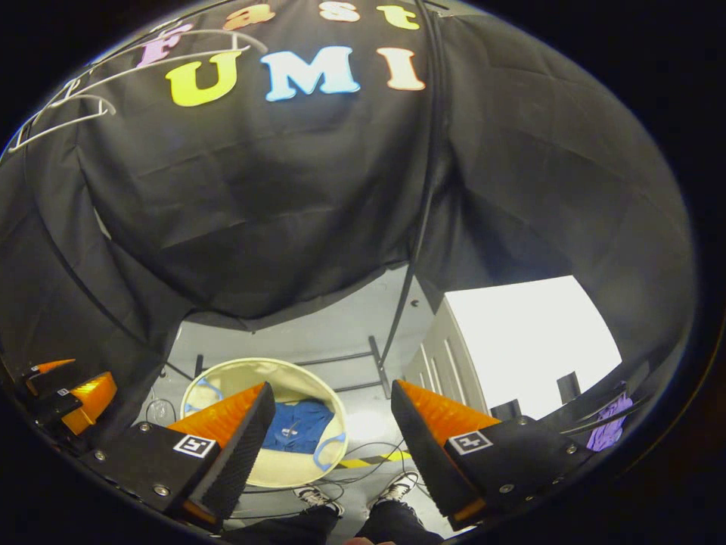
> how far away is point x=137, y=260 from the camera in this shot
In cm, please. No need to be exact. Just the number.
83
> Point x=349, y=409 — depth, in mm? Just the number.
927
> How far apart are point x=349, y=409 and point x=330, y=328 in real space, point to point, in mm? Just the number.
534
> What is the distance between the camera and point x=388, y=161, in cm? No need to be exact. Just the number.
96
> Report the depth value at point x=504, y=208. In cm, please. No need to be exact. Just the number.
81
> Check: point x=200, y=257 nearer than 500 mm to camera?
No
